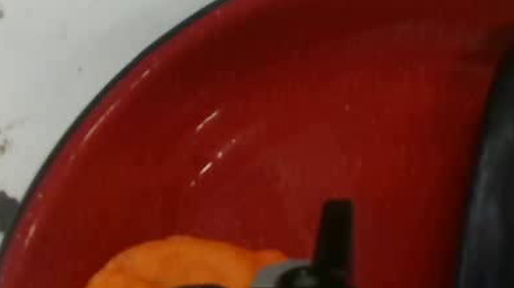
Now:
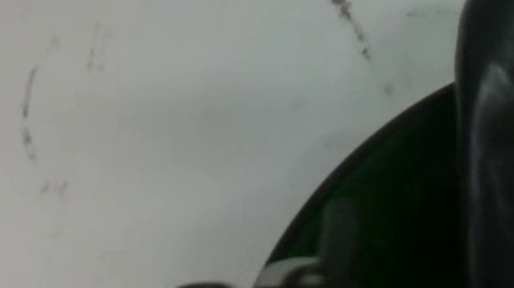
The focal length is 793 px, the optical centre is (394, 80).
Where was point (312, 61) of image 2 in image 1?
out of view
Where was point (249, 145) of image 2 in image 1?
out of view
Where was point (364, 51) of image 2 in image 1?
out of view
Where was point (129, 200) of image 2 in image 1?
out of view
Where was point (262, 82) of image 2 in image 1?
out of view
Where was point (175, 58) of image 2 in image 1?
out of view
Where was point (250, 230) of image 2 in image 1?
out of view
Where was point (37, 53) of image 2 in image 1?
out of view
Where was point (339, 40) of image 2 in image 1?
out of view
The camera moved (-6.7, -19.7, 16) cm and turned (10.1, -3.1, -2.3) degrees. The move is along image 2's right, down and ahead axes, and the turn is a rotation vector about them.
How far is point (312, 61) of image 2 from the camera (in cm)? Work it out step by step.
Match in image 1: out of view, so can't triangulate
Depth by eye ≈ 27.8 cm
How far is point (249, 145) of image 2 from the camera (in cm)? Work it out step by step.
Match in image 1: out of view, so can't triangulate
Depth by eye ≈ 26.3 cm
